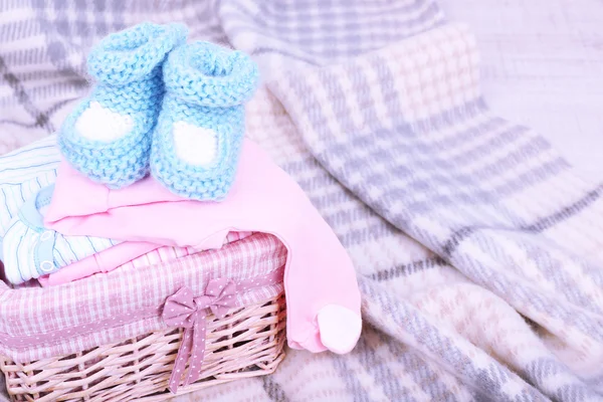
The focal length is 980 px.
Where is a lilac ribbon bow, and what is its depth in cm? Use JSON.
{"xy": [195, 324], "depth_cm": 59.1}
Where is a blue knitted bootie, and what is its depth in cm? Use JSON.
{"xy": [121, 106], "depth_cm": 57.3}
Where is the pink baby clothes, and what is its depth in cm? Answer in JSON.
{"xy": [208, 221], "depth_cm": 57.4}
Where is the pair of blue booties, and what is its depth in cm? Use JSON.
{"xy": [161, 112], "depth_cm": 57.6}
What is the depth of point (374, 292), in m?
0.668
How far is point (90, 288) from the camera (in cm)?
55.8
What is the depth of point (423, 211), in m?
0.744
